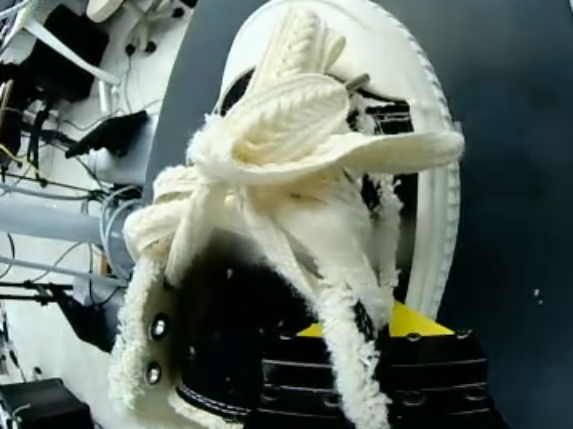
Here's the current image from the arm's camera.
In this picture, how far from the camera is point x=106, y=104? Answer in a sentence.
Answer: It's 150.7 cm away.
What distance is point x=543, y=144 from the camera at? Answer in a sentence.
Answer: The camera is 15.8 cm from point x=543, y=144.
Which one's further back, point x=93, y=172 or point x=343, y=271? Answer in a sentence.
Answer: Point x=93, y=172, it's more distant.
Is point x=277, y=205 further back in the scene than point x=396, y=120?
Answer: no
